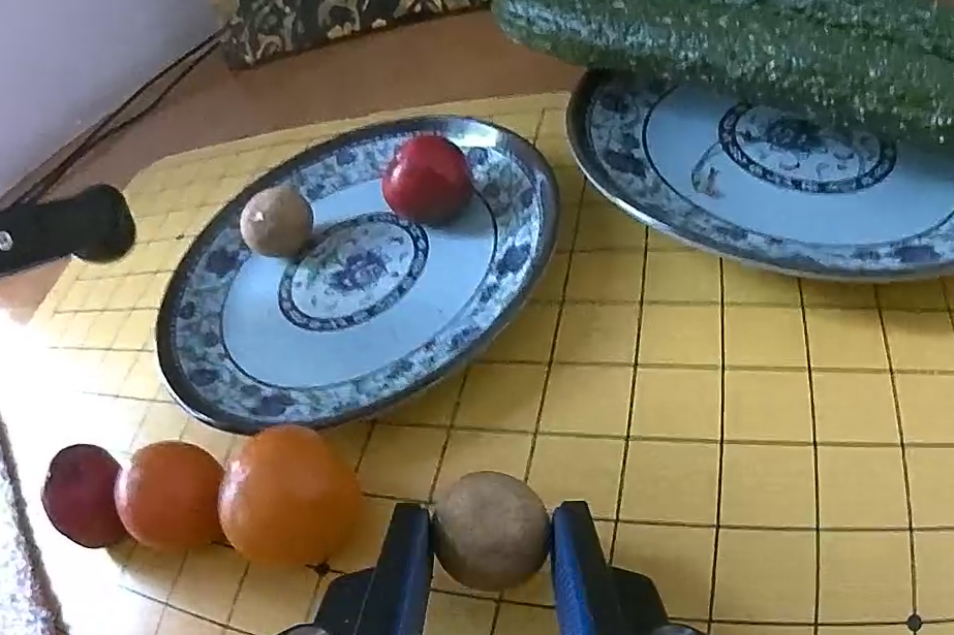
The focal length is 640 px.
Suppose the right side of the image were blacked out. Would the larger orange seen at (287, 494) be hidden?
no
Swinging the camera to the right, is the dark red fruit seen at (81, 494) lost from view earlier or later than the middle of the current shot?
earlier
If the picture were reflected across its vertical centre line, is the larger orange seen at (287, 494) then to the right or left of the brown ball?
right
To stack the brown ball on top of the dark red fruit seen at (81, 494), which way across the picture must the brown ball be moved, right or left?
left
